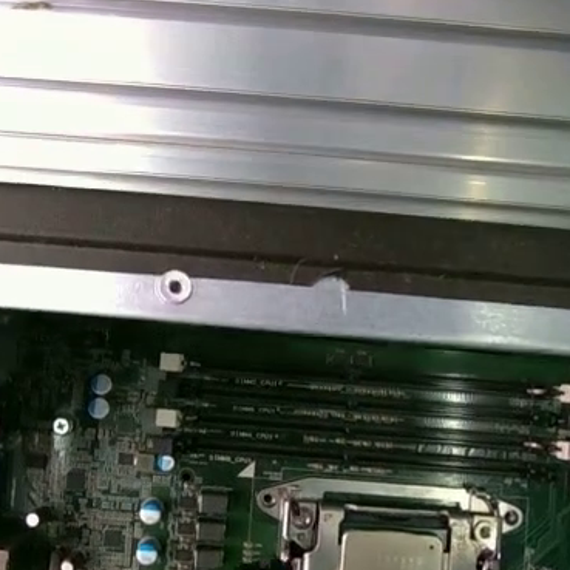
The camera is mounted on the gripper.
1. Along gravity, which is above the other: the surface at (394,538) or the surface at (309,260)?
the surface at (309,260)
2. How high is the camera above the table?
0.264 m
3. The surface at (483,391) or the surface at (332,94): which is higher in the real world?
the surface at (483,391)
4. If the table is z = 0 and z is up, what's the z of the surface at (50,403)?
0.026 m
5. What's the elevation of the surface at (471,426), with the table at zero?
0.027 m
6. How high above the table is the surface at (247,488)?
0.026 m
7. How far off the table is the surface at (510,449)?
0.028 m
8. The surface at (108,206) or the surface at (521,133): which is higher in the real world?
the surface at (108,206)
